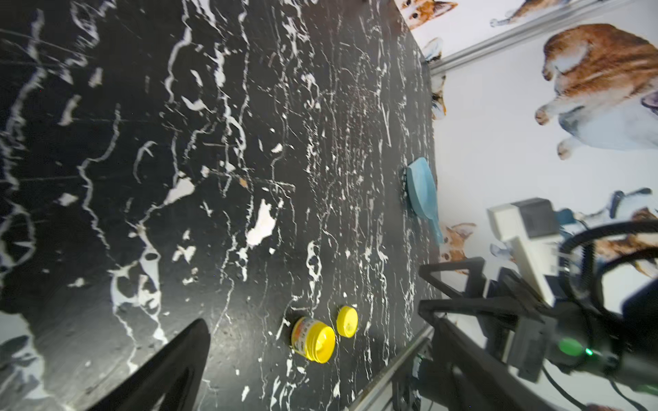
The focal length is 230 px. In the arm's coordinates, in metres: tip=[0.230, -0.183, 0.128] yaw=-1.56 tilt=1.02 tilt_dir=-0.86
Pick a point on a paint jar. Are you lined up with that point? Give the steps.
Paint jar: pixel (314, 336)
Where the gripper would land if lowered straight down: (198, 287)
Error right in the picture ≈ 0.094 m
Error up in the picture ≈ -0.055 m
Picture right, in the arm's axes = (cos(yaw), sin(yaw)) = (cos(-1.56), sin(-1.56)) = (0.011, -1.000)
Picture up, in the arm's axes = (-sin(yaw), cos(yaw)) = (1.000, 0.011)
Move = error right · picture right + error up · picture up = 0.094 · (0.011, -1.000) + (-0.055) · (1.000, 0.011) = (-0.054, -0.095) m
Target = tip + move = (0.230, -0.183) + (-0.054, -0.095) = (0.176, -0.278) m
Distance to move = √((-0.054)² + (-0.095)²) = 0.109 m
Lined up (within 0.02 m)? 0.109 ≥ 0.02, so no
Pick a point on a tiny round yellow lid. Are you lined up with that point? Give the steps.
Tiny round yellow lid: pixel (348, 317)
Where the gripper would land if lowered straight down: (198, 287)
Error right in the picture ≈ 0.176 m
Error up in the picture ≈ -0.065 m
Picture right, in the arm's axes = (cos(yaw), sin(yaw)) = (cos(-1.56), sin(-1.56)) = (0.011, -1.000)
Picture up, in the arm's axes = (-sin(yaw), cos(yaw)) = (1.000, 0.011)
Move = error right · picture right + error up · picture up = 0.176 · (0.011, -1.000) + (-0.065) · (1.000, 0.011) = (-0.063, -0.177) m
Target = tip + move = (0.230, -0.183) + (-0.063, -0.177) = (0.167, -0.360) m
Distance to move = √((-0.063)² + (-0.177)²) = 0.188 m
Lined up (within 0.02 m)? 0.188 ≥ 0.02, so no
